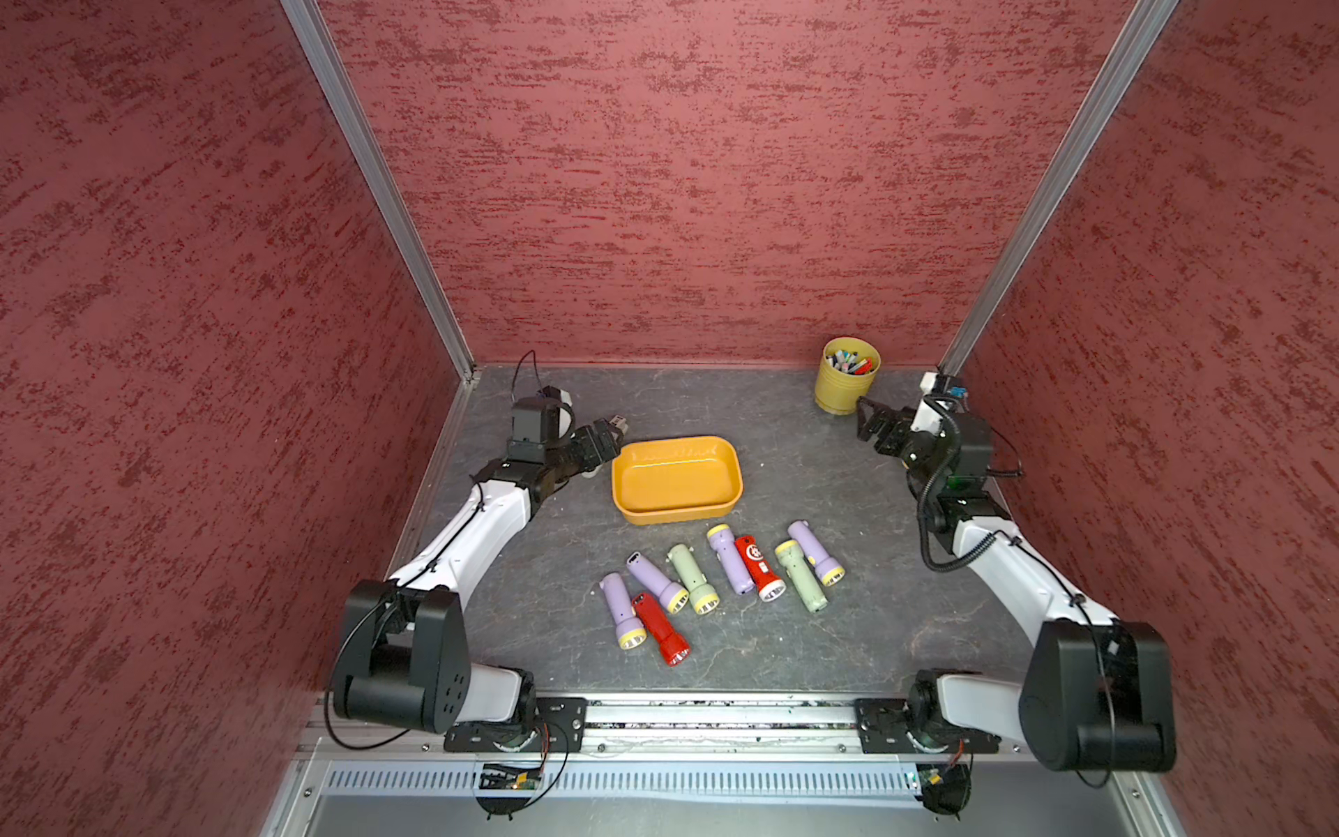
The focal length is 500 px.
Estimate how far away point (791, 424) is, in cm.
112.8
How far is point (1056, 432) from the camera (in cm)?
91.8
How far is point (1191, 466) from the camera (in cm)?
67.2
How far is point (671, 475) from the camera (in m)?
1.039
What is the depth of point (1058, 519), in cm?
91.2
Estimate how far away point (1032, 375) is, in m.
0.986
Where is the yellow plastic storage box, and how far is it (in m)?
(671, 478), 1.034 m
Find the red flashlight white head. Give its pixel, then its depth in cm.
(770, 588), 84.7 cm
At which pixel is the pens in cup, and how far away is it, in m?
(850, 362), 1.100 m
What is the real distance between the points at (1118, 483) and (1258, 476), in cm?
19.8
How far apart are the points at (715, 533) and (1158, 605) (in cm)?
65.3
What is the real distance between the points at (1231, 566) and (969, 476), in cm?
33.0
